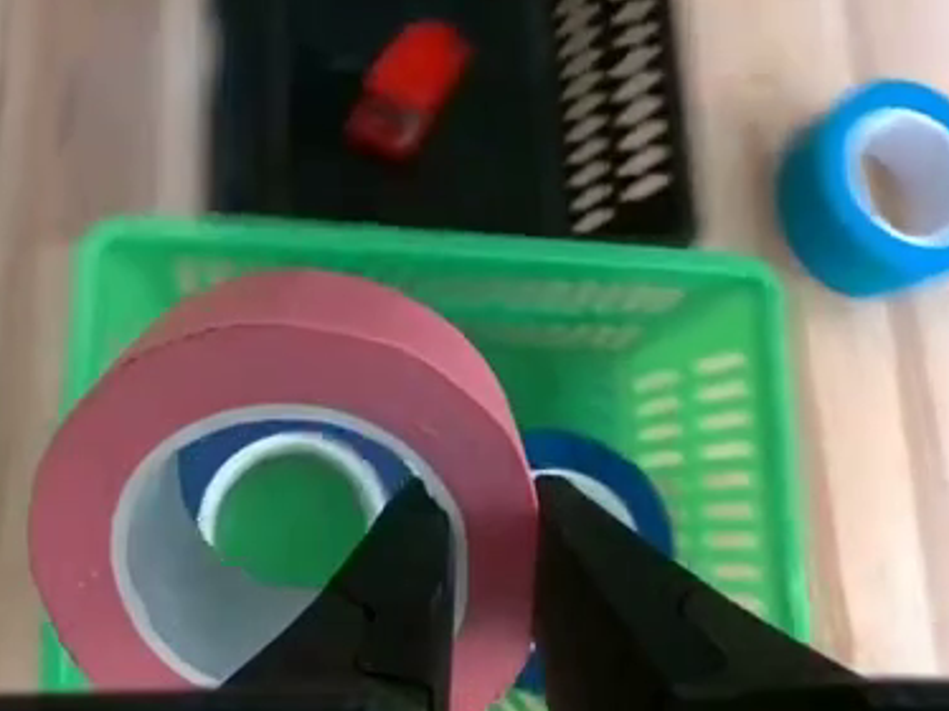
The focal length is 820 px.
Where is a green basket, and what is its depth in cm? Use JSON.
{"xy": [625, 333], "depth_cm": 21.5}
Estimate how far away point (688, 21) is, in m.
0.264
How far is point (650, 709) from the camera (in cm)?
6.2
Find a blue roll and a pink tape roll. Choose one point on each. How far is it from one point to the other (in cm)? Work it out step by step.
Blue roll: pixel (896, 128), depth ≈ 24.8 cm
Pink tape roll: pixel (305, 344), depth ≈ 9.0 cm
Difference across the image ≈ 17.3 cm
Depth difference = 24.8 - 9.0 = 15.8 cm
Straight-line distance = √(difference across the image² + depth difference²) = √(17.3² + 15.8²) = 23.4 cm
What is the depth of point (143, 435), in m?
0.093
